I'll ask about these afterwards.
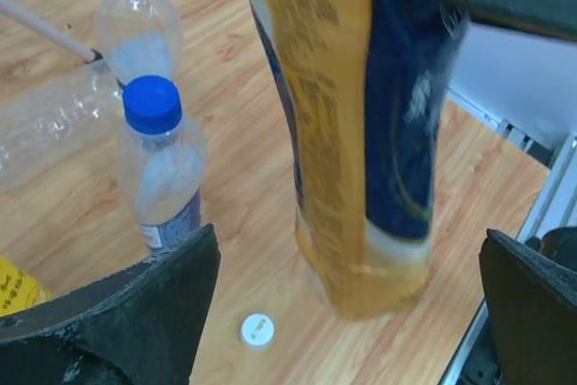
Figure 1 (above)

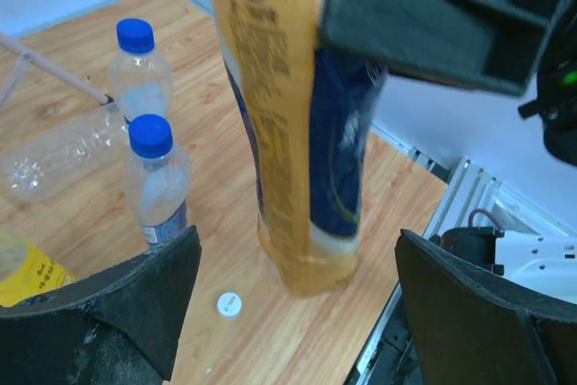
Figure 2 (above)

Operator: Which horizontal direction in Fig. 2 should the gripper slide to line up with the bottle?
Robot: left
